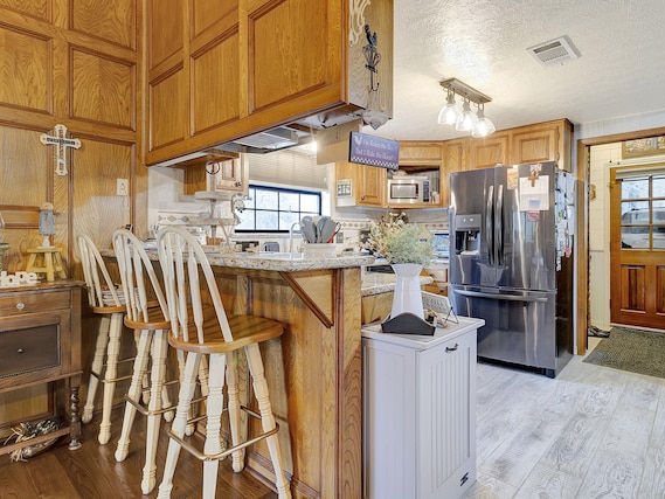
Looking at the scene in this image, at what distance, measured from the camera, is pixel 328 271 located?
1.49 meters

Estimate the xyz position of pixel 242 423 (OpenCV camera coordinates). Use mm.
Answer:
(-450, 873, 1961)

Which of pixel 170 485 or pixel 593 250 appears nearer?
pixel 170 485

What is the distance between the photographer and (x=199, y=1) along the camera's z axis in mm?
2117

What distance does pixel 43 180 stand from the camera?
7.42 ft

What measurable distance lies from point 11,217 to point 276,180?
7.37 feet

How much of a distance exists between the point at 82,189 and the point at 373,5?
2.00m

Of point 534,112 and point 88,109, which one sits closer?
point 88,109

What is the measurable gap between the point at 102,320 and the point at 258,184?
6.68 feet

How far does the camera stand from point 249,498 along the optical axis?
5.55 ft

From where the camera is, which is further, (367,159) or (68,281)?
(68,281)

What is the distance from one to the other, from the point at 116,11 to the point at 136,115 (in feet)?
2.15

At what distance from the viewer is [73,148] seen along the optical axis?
7.72 ft

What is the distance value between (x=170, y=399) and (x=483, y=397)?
7.09 feet

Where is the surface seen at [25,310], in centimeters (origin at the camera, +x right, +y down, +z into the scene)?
(-143, 28, 183)

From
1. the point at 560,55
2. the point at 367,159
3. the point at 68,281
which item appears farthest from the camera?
the point at 560,55

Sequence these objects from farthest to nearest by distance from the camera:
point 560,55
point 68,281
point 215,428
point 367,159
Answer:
point 560,55, point 68,281, point 367,159, point 215,428

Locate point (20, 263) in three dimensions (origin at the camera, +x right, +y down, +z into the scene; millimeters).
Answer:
(-1728, 78, 2178)

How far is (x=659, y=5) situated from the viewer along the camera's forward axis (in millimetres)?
1909

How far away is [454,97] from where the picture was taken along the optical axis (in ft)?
10.0

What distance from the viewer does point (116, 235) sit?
1.83 metres

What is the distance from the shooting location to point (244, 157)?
2982 millimetres

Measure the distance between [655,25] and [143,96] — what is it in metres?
3.05
